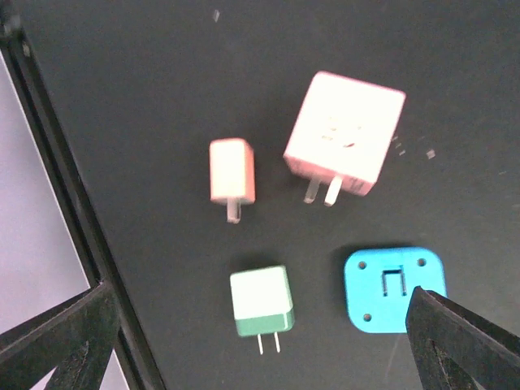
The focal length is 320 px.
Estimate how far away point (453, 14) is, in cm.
25.2
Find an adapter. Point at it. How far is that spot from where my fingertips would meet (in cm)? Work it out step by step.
Where the fingertips would meet: at (262, 307), depth ≈ 9.6 cm
Adapter: at (345, 125), depth ≈ 19.9 cm
Forward = object depth − fingertip depth = 19.9 − 9.6 = 10.3 cm
Right of the fingertips ≈ 5.2 cm
Down from the fingertips ≈ -7.8 cm
Distance = √(forward² + right² + down²) = √(10.3² + 5.2² + (-7.8)²) = 13.9 cm
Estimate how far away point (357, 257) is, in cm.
22.8
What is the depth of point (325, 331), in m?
0.241
